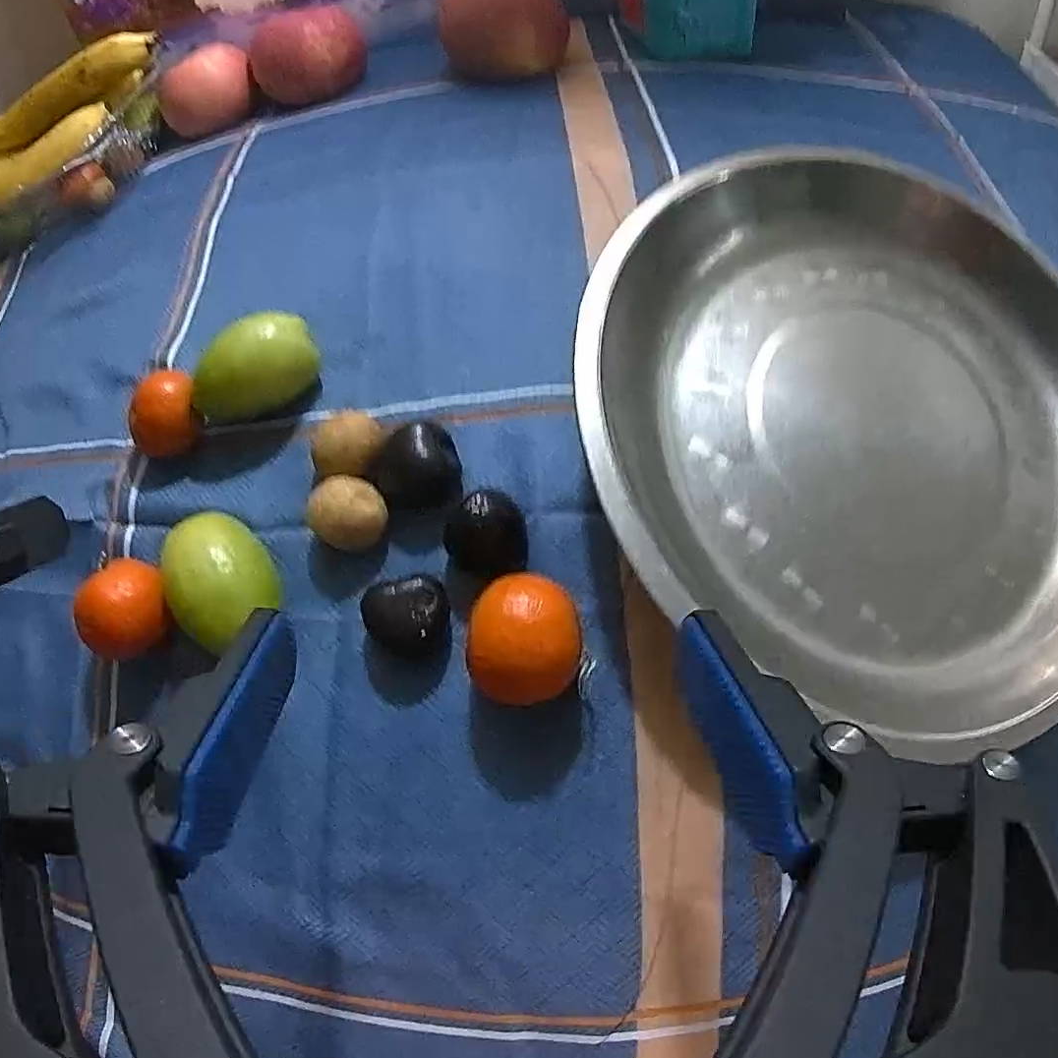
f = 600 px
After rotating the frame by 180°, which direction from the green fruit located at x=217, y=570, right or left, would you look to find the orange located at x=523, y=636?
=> left
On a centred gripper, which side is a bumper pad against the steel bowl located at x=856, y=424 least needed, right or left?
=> left
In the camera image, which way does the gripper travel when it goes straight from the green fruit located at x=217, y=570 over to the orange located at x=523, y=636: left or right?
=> right
